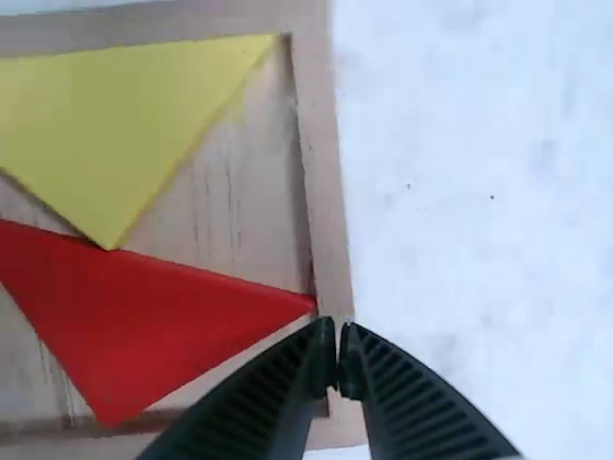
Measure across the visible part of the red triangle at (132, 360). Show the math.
Real size ~ 5.1 cm
Opposite edges: (117, 423), (158, 259)
Size in the image = sqrt((158 - 117)**2 + (423 - 259)**2) = 169 px
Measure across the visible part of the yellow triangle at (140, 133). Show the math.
Real size ~ 4.3 cm
Opposite edges: (133, 47), (146, 205)
Size in the image = sqrt((146 - 133)**2 + (205 - 47)**2) = 159 px
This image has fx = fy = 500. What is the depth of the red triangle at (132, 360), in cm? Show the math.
Distance from the camera = focal length * real size / size in the image = 500 * 5.1 / 169 = 15.1 cm
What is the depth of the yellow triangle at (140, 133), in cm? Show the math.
Distance from the camera = focal length * real size / size in the image = 500 * 4.3 / 159 = 13.5 cm
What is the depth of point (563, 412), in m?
0.162
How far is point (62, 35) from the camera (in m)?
0.136
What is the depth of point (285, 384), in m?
0.105
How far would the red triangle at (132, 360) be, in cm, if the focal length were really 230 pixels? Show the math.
Distance from the camera = focal length * real size / size in the image = 230 * 5.1 / 169 = 6.9 cm
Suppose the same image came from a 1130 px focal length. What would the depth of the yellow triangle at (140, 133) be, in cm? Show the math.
Distance from the camera = focal length * real size / size in the image = 1130 * 4.3 / 159 = 30.6 cm
